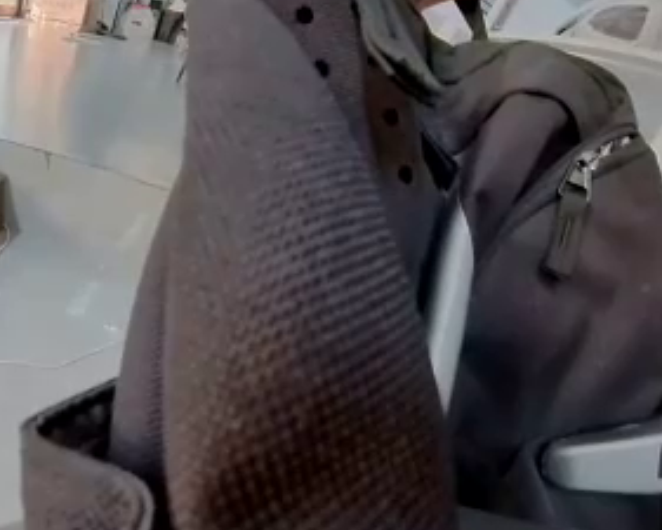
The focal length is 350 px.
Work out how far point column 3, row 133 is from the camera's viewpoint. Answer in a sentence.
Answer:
From the look of it, point column 3, row 133 is 0.780 m from the camera.
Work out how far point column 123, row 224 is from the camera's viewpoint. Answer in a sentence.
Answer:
From the look of it, point column 123, row 224 is 0.937 m from the camera.
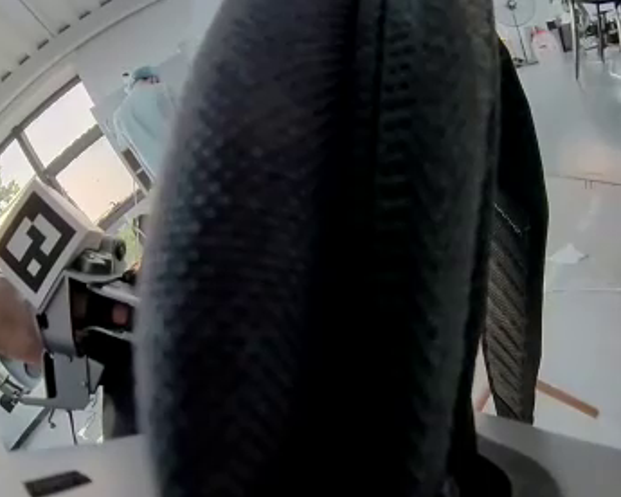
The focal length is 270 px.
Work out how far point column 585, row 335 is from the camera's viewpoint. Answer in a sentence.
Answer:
From the look of it, point column 585, row 335 is 0.468 m from the camera.
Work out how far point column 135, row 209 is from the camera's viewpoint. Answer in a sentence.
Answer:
From the look of it, point column 135, row 209 is 2.908 m from the camera.
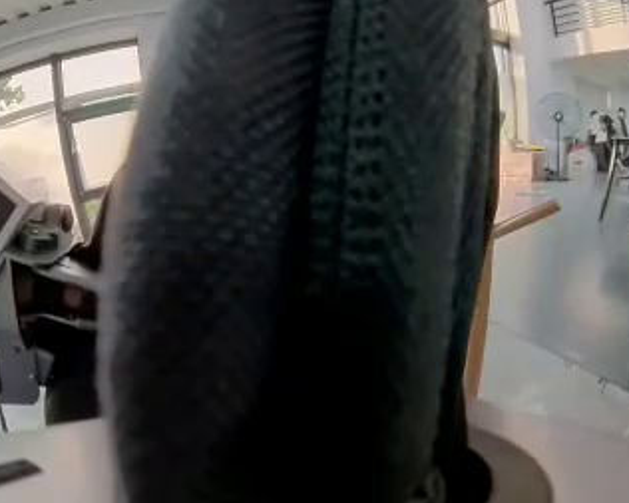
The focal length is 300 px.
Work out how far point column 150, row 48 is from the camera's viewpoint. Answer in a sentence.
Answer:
From the look of it, point column 150, row 48 is 2.484 m from the camera.
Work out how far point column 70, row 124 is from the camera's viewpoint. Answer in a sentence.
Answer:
From the look of it, point column 70, row 124 is 2.583 m from the camera.
